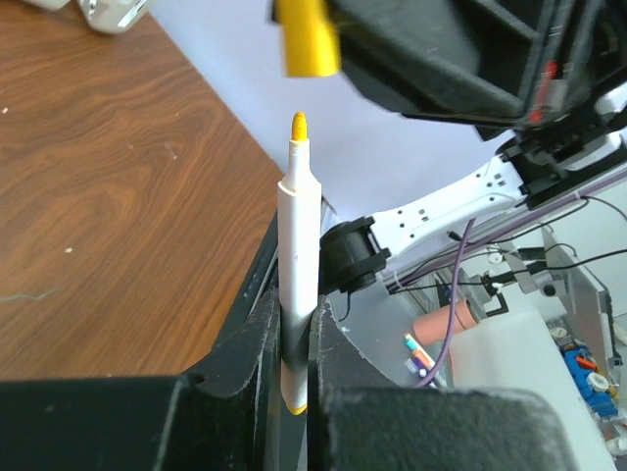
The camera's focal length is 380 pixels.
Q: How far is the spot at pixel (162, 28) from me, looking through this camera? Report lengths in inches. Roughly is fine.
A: 25 inches
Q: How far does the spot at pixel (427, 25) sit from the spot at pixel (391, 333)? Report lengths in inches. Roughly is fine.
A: 29 inches
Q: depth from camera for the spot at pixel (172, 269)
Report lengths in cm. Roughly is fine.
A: 41 centimetres
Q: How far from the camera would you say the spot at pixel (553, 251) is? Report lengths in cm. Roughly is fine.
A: 91 centimetres
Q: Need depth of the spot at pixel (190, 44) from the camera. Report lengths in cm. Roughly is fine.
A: 70 centimetres
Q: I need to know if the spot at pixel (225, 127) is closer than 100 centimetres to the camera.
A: yes
